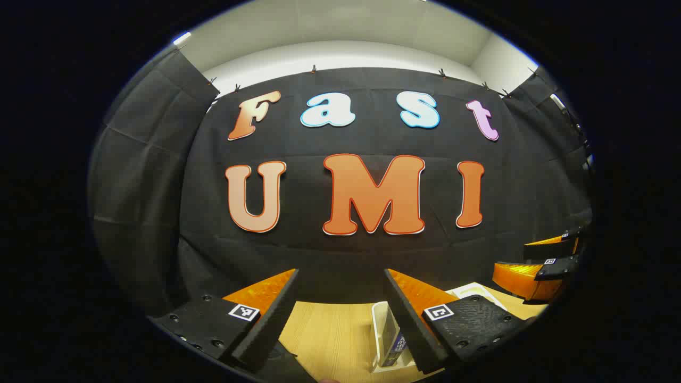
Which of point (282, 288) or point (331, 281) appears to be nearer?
point (282, 288)

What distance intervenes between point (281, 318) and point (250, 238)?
2.109ft

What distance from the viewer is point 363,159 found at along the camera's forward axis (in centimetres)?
59.7

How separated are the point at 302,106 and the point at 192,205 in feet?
2.560

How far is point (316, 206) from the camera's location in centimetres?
60.2

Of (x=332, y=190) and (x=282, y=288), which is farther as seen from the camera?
(x=332, y=190)

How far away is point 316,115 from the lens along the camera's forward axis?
0.620 m

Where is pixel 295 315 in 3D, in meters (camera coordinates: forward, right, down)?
(0.505, -0.175, 0.546)

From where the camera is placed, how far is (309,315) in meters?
0.519

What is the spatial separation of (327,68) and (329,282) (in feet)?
3.815

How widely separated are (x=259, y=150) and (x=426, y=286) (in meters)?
0.730

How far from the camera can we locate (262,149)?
0.635 m

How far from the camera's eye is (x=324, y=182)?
60.5 cm

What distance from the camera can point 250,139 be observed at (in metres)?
0.652

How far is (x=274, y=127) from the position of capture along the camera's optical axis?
64.1 cm

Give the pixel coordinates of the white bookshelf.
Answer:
(379, 330)

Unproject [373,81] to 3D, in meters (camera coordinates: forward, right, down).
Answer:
(0.616, 0.161, -0.609)
